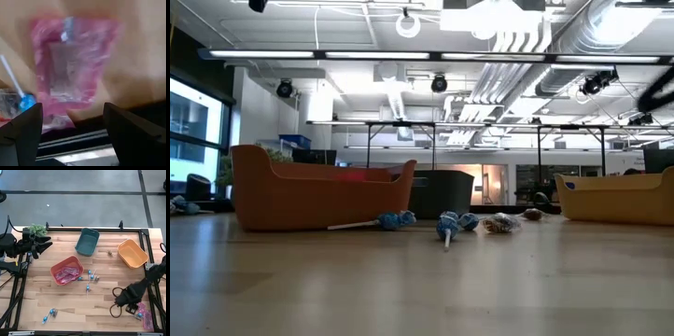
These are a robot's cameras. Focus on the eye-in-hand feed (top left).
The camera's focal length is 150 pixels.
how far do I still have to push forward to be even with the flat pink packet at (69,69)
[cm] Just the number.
4.2
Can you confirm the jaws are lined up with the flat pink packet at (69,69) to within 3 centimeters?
yes
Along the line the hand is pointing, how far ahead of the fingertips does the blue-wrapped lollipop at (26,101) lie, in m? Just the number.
0.055
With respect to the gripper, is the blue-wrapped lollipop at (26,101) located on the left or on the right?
left
